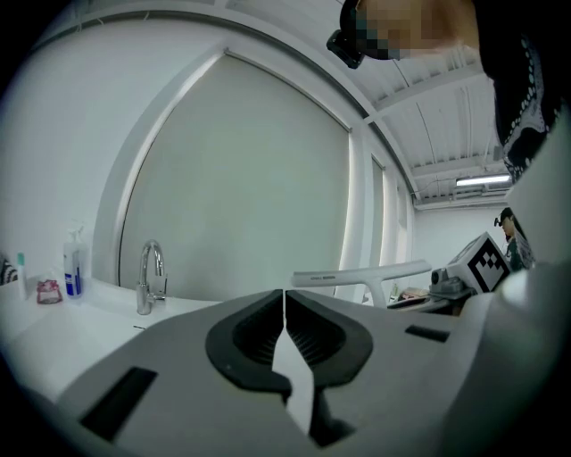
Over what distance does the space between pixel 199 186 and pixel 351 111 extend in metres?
1.811

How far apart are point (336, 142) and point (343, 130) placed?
33.6 cm

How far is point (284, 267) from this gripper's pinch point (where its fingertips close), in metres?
0.787

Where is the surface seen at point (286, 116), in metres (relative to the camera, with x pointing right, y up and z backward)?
(0.019, 0.922, -0.938)

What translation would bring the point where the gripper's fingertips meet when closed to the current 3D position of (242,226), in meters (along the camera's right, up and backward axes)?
(-0.247, 0.057, -0.631)

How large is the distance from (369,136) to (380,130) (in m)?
0.280

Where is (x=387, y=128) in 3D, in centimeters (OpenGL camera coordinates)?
(143.3, 136.5, -135.0)

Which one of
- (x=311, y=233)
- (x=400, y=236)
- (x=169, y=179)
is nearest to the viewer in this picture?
(x=169, y=179)

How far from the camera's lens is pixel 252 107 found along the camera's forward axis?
78.8cm

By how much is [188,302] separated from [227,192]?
56.4 cm

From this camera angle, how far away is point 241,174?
29.39 inches

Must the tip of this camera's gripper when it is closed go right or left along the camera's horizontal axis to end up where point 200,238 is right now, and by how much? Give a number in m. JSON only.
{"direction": "left", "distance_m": 0.439}

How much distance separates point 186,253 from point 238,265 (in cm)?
28.6

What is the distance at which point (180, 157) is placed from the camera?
0.571 meters

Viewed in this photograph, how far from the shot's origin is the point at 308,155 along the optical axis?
102.4 cm

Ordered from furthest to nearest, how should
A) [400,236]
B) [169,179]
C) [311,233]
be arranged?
[400,236], [311,233], [169,179]

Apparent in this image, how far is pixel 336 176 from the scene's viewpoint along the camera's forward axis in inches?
47.12

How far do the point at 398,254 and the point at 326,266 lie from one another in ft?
6.838

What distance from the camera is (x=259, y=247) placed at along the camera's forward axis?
78.5 cm

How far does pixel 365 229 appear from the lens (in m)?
1.127

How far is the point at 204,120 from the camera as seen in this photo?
626 mm

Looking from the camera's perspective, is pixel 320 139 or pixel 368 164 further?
pixel 368 164

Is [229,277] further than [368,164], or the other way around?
[368,164]

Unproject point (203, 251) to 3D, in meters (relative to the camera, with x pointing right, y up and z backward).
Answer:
(-0.415, -0.126, -0.628)

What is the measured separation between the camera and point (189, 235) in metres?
0.596

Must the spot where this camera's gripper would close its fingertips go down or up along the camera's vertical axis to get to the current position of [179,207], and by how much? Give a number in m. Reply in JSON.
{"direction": "up", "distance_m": 0.151}
